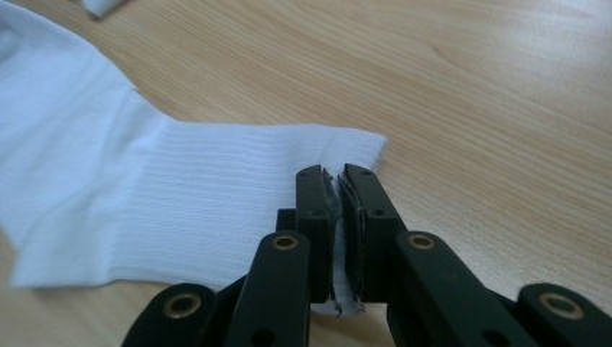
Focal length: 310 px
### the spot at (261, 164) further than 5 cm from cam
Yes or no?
yes

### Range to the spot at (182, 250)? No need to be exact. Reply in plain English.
11 cm from the camera.

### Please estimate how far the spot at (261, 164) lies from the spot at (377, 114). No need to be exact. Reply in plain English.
The distance is about 6 cm.

